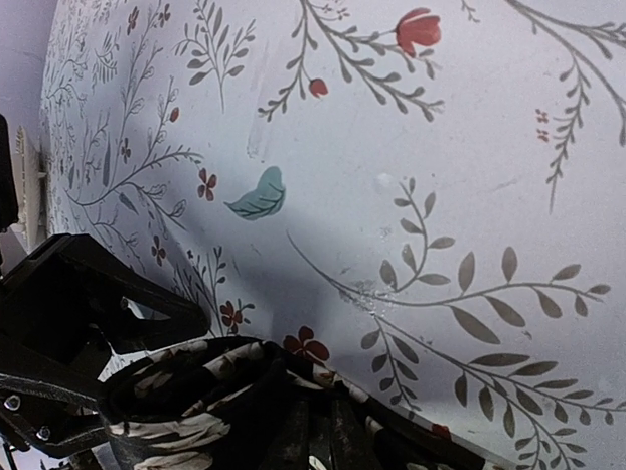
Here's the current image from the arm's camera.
the depth at the surface at 316,29? Reply in plain English. Looks like 0.083 m.
Which has the larger depth value, the surface at 99,389 or the roll located at 192,419? Reply in plain English. I'd go with the surface at 99,389.
How far into the scene is the surface at 34,181, counting from the camera? Reply in plain English. That's 0.334 m.
which of the surface at 271,160 and the surface at 355,429 does the camera see from farther away
Reply in plain English. It would be the surface at 271,160.
What's the distance from my viewpoint to the surface at 291,294? Reply in plain English. 0.103 m from the camera.
Can you tell how far the surface at 460,412 is from the camera? Reply in plain English. Looks like 0.073 m.
How far is it from the surface at 34,181 over to the roll located at 192,419? Reply in plain English. It's about 0.437 m.
